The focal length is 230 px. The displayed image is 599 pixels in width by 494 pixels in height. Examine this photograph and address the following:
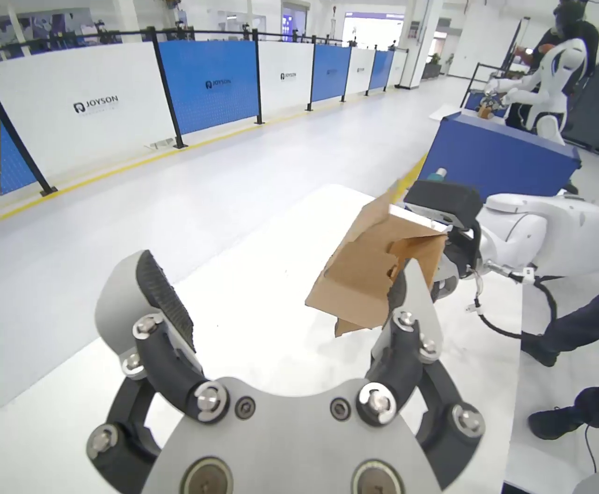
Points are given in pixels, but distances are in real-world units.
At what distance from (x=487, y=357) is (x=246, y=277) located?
47.0cm

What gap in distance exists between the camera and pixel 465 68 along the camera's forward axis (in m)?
5.026

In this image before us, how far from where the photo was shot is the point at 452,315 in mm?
430

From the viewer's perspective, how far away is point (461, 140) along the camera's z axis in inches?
43.19

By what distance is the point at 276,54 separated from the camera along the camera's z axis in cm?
304.5

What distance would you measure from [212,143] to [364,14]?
528.1 cm

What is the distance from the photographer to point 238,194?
195.1cm

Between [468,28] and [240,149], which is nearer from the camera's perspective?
[240,149]

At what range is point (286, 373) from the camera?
1.131 feet

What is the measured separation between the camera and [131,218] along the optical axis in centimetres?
164.5

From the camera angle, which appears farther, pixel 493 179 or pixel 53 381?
pixel 493 179

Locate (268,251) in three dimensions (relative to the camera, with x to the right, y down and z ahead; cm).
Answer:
(-5.1, 0.1, 53.4)

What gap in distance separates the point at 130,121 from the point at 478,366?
3.000 metres

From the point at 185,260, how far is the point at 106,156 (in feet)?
5.681

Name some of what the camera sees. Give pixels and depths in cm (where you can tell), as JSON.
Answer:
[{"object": "table", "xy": [244, 300], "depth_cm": 43.7}, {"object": "carton", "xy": [374, 271]}]

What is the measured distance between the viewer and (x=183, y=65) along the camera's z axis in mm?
2270

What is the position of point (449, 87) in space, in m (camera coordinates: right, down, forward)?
(4.029, -4.176, 5.351)

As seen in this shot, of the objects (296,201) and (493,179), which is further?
(296,201)
